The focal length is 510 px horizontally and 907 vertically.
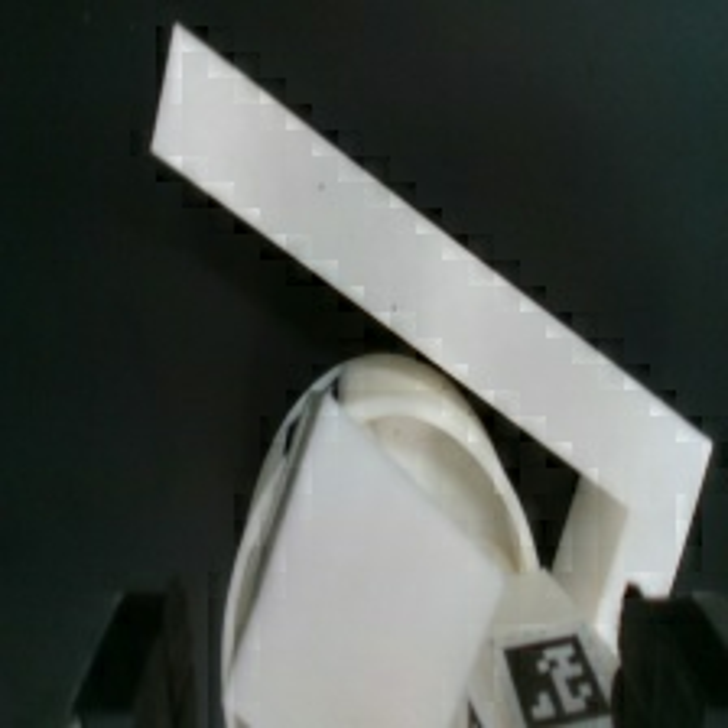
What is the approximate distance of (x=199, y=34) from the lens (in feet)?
0.536

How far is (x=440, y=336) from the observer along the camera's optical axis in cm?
14.7

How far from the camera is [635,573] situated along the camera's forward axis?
0.525ft

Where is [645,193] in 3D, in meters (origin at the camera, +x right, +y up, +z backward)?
(0.094, 0.032, -0.176)

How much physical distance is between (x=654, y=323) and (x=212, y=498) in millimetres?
160

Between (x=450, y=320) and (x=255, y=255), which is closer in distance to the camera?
(x=450, y=320)

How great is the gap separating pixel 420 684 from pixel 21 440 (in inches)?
6.09

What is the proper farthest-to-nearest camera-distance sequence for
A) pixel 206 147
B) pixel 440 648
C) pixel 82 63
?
pixel 82 63
pixel 206 147
pixel 440 648

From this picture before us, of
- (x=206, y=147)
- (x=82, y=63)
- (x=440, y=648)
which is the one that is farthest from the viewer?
(x=82, y=63)

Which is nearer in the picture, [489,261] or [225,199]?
[225,199]

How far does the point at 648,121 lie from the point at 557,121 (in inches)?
1.22

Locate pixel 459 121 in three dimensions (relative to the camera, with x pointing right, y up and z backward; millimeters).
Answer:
(30, 44, -170)

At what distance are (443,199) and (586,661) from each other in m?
0.090

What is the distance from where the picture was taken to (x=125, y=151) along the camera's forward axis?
0.544ft

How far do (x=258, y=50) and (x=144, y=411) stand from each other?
7.8 cm

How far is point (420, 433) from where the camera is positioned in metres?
0.170

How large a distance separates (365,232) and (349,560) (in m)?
0.067

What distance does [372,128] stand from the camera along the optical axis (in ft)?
0.554

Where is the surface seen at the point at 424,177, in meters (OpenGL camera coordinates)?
(0.018, 0.034, -0.172)

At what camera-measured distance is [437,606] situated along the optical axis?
89mm

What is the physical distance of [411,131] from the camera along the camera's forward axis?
0.557ft

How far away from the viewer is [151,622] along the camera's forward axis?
0.074 meters

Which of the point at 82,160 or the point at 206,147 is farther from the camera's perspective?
the point at 82,160
